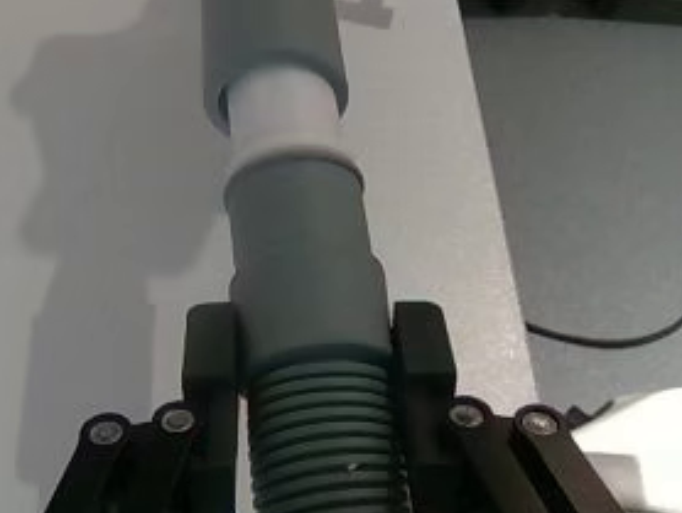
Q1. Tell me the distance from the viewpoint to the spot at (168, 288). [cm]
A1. 27.8cm

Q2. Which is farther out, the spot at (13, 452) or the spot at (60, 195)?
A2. the spot at (60, 195)

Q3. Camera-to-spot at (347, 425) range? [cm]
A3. 15.7cm

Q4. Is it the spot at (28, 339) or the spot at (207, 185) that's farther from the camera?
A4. the spot at (207, 185)

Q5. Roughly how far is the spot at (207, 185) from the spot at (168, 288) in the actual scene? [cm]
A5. 4.5cm

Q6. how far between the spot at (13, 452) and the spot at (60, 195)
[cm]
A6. 8.8cm

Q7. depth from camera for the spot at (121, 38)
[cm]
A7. 34.2cm

